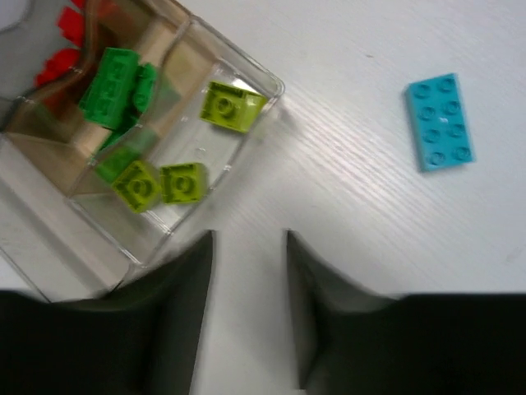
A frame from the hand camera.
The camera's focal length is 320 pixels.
Input: To extend this photo's scene beyond the gripper, continuing away from the green lego located at (183, 181), should I add canvas on the right or left edge?
Output: right
Input: From the wrist camera's view, which side of the lime brick located at (136, 185) faces toward the gripper: left or right?
Output: right
